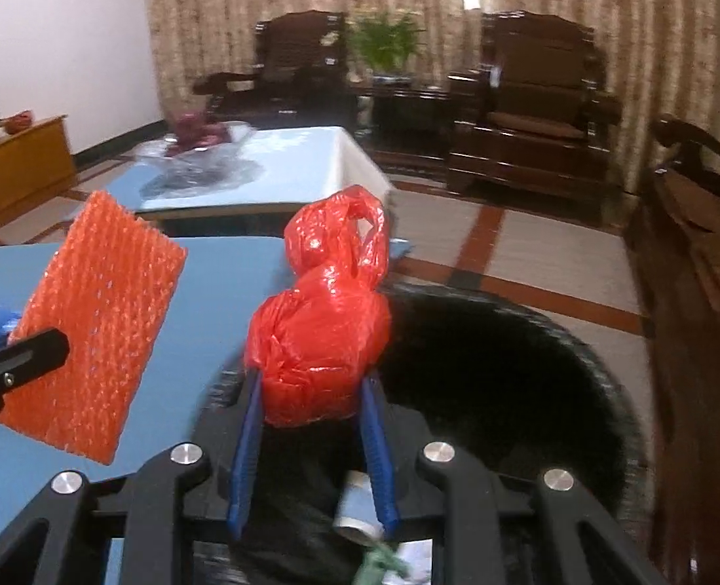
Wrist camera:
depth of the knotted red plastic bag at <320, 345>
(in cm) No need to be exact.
Approximately 12 centimeters.
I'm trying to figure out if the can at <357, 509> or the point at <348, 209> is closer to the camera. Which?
the point at <348, 209>
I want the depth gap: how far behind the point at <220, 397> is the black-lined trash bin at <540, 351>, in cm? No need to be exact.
The black-lined trash bin at <540, 351> sits 6 centimeters further back.
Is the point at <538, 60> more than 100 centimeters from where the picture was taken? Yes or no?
Yes.
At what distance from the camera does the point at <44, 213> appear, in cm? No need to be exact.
About 206 centimeters from the camera.
